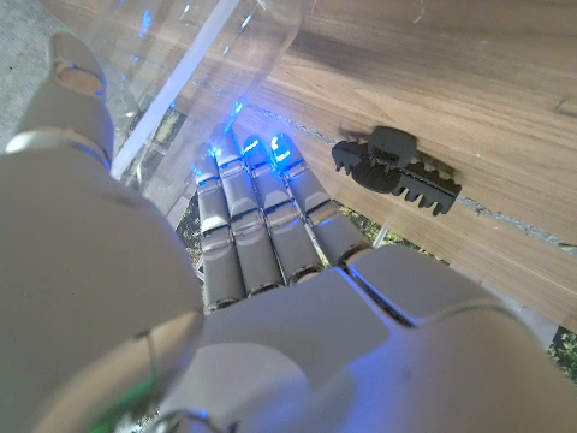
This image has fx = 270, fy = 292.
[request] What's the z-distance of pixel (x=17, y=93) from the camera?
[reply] 589 mm.
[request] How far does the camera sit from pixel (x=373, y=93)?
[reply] 197 mm.
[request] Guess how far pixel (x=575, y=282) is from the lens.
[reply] 278 mm.
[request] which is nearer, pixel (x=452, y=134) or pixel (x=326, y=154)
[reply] Pixel (x=452, y=134).
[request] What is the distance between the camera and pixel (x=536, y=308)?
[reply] 416 mm.
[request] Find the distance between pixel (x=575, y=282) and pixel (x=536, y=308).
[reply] 172 mm.
